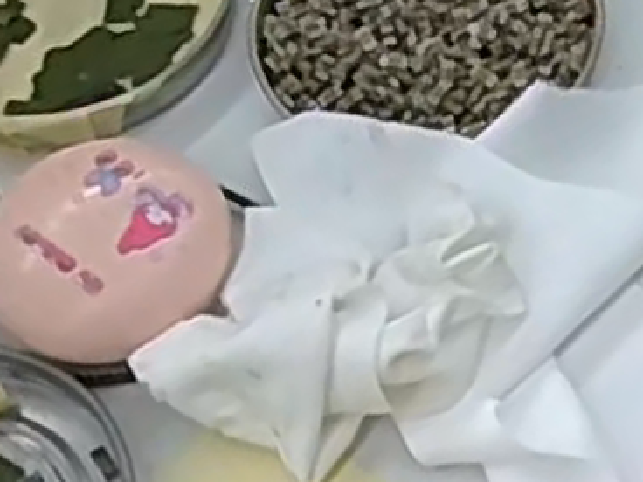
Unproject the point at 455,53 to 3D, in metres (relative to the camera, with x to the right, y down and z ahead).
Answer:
(0.030, -0.042, 0.295)

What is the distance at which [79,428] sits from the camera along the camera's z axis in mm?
272

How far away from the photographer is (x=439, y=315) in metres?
0.247

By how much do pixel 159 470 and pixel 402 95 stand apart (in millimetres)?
96

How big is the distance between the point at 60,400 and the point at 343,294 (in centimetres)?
6.3

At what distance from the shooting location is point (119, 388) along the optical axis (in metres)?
0.270

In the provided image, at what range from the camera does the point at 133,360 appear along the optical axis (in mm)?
264

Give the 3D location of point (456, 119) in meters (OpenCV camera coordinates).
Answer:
(0.030, -0.027, 0.292)

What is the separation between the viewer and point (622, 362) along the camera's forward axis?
0.855 ft

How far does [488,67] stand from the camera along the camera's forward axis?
0.293m

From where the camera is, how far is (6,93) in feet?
1.061

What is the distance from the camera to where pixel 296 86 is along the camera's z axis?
0.993ft

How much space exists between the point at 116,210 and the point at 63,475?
5.3cm

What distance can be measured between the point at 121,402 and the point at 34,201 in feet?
0.146

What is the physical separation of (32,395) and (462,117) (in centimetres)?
10.6

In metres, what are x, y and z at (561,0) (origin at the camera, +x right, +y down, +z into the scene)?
(0.055, -0.055, 0.301)

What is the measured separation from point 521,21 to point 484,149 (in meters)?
0.039

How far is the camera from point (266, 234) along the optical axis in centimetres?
27.9
